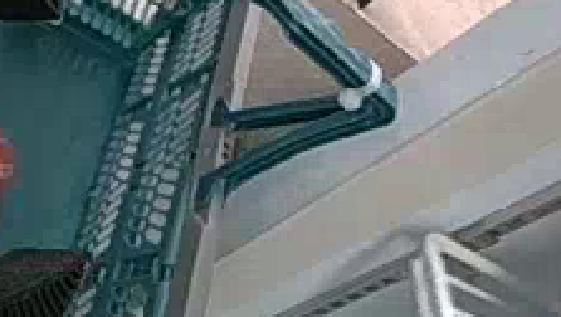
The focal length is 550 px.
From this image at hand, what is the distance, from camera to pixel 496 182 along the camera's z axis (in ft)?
0.871

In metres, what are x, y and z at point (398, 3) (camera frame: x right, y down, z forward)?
(0.281, -0.370, 1.274)

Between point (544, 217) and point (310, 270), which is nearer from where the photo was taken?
point (544, 217)

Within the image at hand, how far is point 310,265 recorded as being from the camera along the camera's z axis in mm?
327

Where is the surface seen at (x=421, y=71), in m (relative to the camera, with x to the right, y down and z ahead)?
(0.065, -0.040, 0.250)

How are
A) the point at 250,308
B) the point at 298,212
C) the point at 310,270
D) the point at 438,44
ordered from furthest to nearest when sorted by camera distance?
the point at 438,44
the point at 250,308
the point at 310,270
the point at 298,212

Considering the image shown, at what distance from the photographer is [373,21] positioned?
1095mm

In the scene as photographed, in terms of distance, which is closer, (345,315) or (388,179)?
(388,179)

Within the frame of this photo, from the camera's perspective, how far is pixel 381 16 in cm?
114.7

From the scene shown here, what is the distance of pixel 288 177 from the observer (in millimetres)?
297

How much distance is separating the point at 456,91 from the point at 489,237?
4.15 inches

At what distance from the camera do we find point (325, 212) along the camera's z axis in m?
0.284

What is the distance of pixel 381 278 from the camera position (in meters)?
0.336

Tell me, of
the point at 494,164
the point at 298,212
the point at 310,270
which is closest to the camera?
the point at 494,164

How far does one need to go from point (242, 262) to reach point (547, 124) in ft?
0.587

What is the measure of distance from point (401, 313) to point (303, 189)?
5.51 inches

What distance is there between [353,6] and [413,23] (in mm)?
276

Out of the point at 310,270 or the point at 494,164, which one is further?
the point at 310,270

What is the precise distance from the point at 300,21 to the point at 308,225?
13.3 cm

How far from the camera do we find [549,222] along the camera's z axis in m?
0.289

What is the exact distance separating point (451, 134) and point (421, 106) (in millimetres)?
18

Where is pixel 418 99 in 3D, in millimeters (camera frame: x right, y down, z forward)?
(62, -27, 245)

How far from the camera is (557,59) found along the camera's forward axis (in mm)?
207
